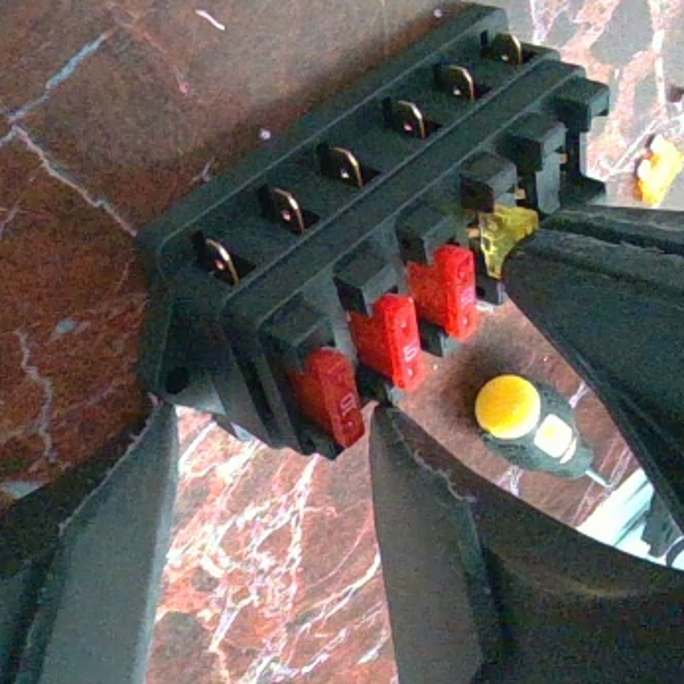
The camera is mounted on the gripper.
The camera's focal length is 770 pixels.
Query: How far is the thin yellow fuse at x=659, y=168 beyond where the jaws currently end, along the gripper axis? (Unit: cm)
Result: 11.3
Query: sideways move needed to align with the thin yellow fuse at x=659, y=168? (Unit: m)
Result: 0.130 to the right
